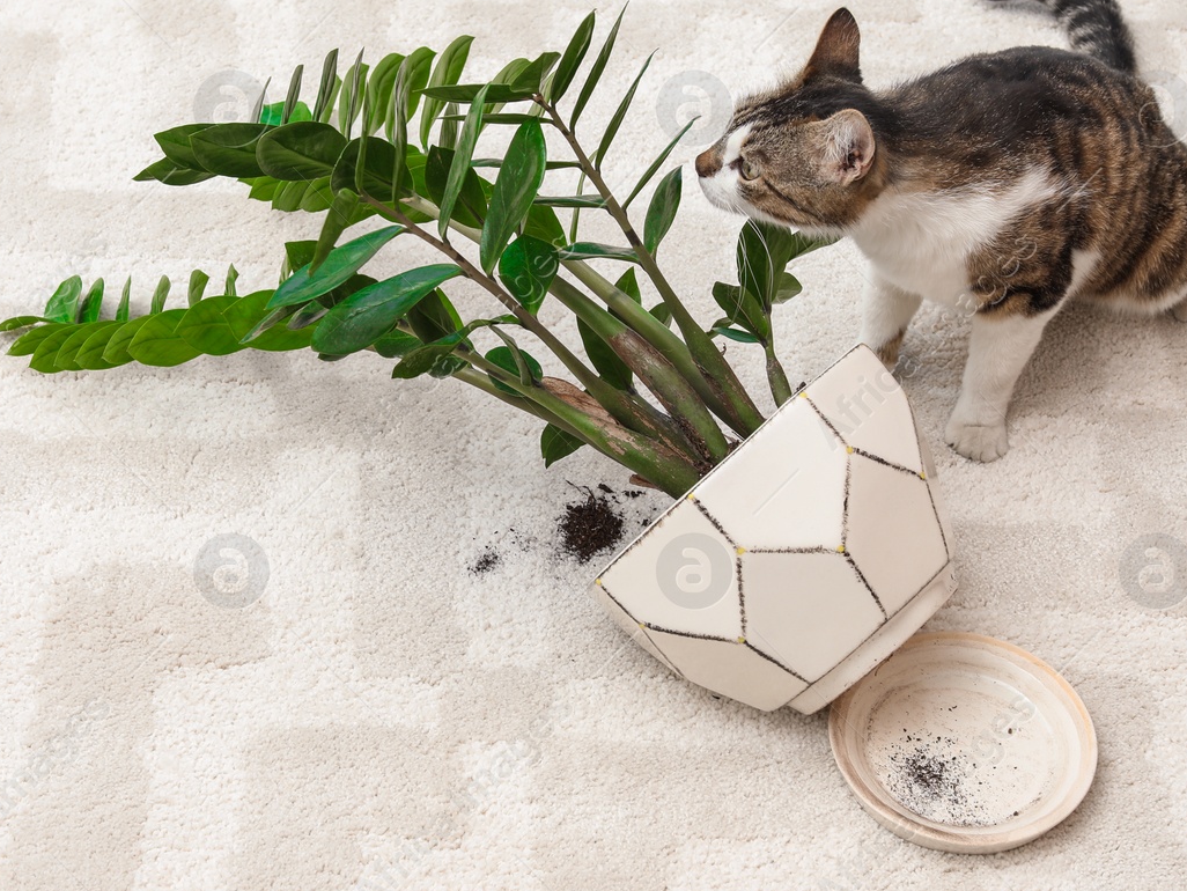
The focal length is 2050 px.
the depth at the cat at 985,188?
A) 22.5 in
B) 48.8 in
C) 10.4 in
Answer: B) 48.8 in
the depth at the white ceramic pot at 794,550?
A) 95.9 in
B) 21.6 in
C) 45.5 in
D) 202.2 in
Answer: C) 45.5 in
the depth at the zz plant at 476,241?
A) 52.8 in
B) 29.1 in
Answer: A) 52.8 in
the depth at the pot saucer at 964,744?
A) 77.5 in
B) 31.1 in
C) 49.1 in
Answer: C) 49.1 in
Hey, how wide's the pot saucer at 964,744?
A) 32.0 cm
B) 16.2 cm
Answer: B) 16.2 cm
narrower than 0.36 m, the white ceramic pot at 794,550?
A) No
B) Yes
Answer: B) Yes
